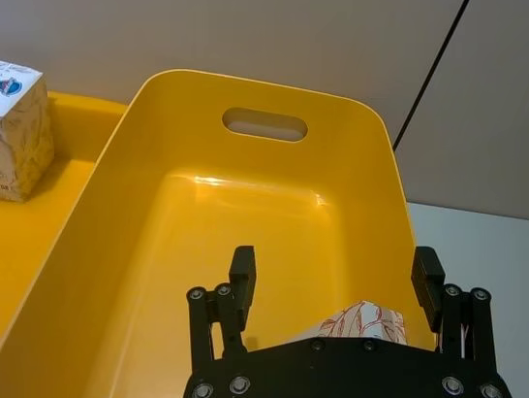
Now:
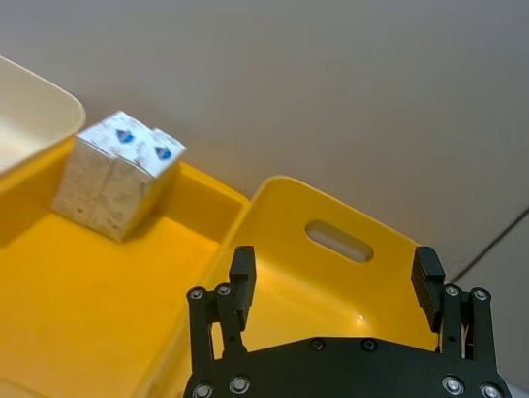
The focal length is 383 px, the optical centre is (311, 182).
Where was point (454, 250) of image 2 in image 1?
[392, 95]
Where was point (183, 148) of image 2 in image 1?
[38, 73]
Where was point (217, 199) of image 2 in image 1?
[112, 121]
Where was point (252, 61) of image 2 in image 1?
out of view
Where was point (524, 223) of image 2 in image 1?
[458, 36]
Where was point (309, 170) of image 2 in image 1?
[195, 53]
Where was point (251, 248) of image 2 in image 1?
on the gripper
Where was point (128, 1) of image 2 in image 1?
out of view
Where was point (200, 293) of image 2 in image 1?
on the gripper
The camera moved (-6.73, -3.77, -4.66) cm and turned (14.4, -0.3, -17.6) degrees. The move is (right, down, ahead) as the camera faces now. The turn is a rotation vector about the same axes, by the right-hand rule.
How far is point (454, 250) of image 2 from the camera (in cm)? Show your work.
Same point in image 1: (392, 95)
Lens distortion: small
With the camera's turn undone = (392, 95) rotated by (-14.4, 0.3, 17.6) degrees = (400, 219)
Parallax in x = 400 - 454 = -54 px
Pixels from centre = 400 - 311 = 89 px
Depth = (focal length * move right - pixels from centre * move ahead) / parallax = (383 * (-6.73) - 89 * (-4.66)) / (-54) = (-2577.59 - (-414.74)) / (-54) = -2162.85 / (-54) = 40.1 cm
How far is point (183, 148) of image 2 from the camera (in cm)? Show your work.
Same point in image 1: (38, 73)
Lens distortion: small
With the camera's turn undone = (38, 73) rotated by (-14.4, 0.3, 17.6) degrees = (86, 100)
Parallax in x = 86 - 183 = -97 px
Pixels from centre = 86 - 311 = -225 px
Depth = (focal length * move right - pixels from centre * move ahead) / parallax = (383 * (-6.73) - (-225) * (-4.66)) / (-97) = (-2577.59 - 1048.5) / (-97) = -3626.09 / (-97) = 37.4 cm
